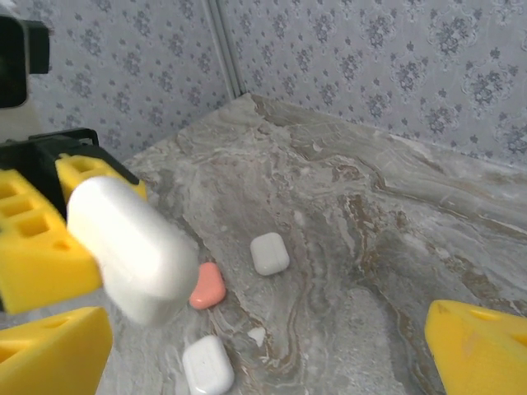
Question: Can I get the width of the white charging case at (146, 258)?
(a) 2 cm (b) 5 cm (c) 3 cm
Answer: c

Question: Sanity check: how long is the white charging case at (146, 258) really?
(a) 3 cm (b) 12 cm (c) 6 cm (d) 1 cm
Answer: c

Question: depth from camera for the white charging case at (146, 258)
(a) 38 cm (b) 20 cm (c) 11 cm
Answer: c

